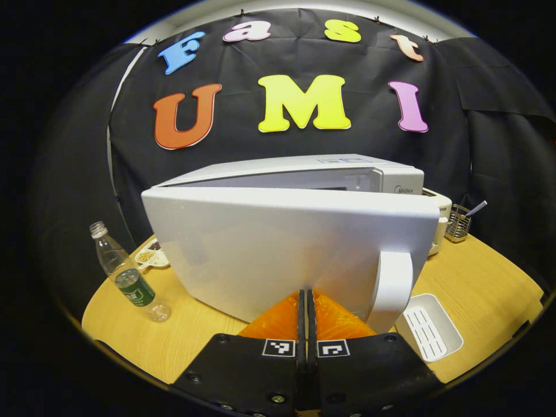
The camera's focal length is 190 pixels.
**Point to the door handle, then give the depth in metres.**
(391, 283), 0.087m

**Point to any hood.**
I can't tell, because I don't see any hood.

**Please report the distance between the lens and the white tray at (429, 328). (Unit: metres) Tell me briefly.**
0.145m or so.

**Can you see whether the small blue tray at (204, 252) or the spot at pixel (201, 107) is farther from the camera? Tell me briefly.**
This image doesn't seem to have a small blue tray in it.

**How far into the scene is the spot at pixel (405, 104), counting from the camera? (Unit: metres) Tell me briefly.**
Maybe 0.526m.

